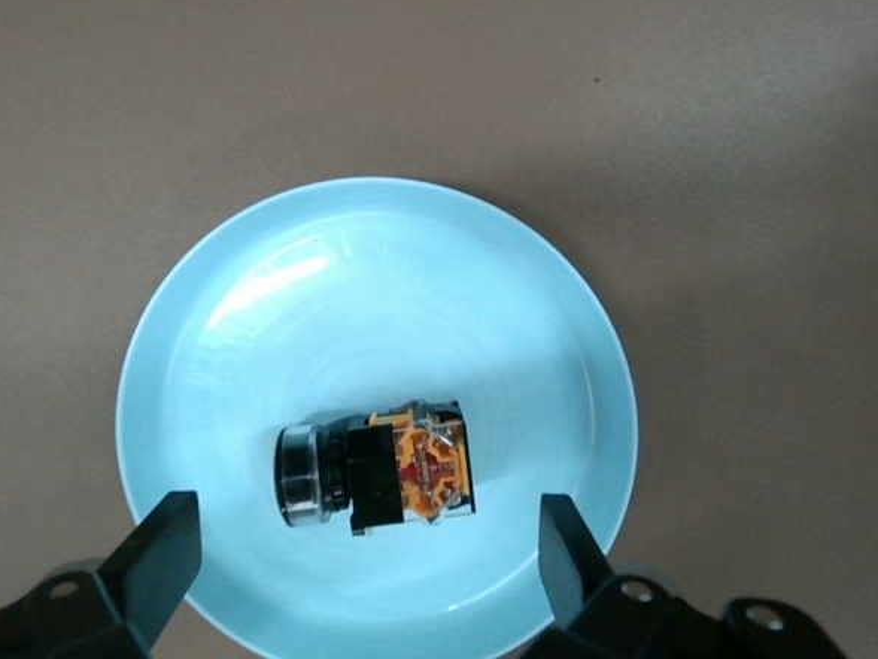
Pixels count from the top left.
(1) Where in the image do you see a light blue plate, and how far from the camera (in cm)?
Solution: <371, 288>, 21.2 centimeters
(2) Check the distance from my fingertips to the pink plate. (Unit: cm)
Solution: I can't answer that: there isn't a pink plate in the photo.
